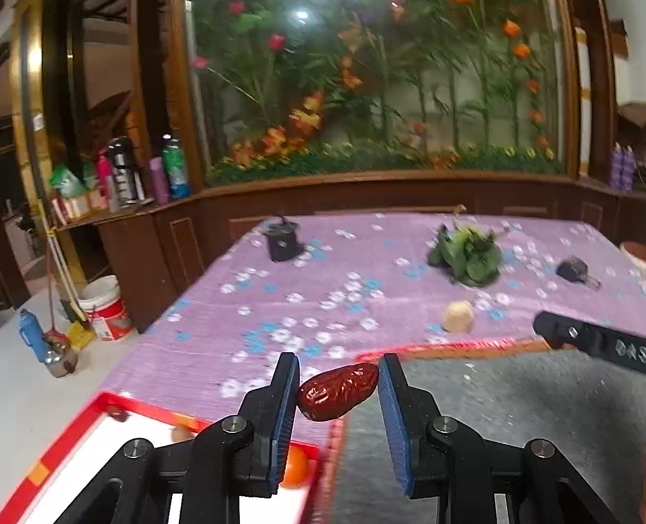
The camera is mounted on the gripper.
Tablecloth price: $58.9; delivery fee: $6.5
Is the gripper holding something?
Yes, a wrinkled reddish-brown item.
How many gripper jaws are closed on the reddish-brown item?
Two gripper jaws are closed on it.
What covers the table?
The table is covered with a purple cloth with white and blue flowers.
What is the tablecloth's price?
$58.9
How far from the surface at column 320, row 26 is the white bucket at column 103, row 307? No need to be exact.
1.9 m
